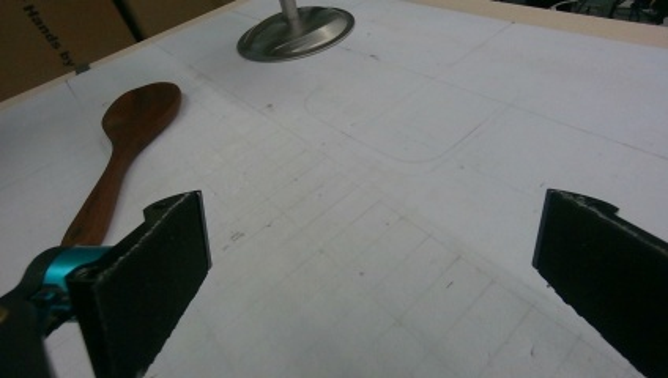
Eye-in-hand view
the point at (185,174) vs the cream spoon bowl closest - No cream spoon bowl in view.
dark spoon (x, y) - (129,125)
